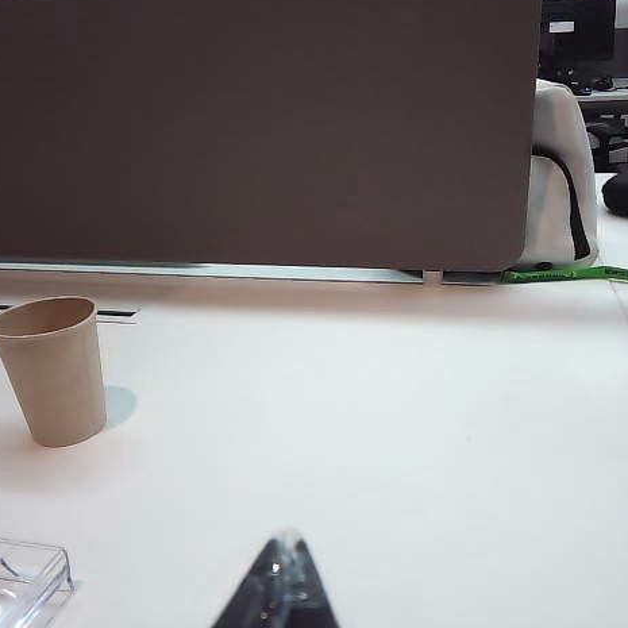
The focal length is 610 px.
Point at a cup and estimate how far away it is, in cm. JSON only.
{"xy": [46, 341], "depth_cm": 40.7}
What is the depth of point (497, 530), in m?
0.348
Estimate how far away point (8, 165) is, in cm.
77.9
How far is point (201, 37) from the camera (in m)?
0.661
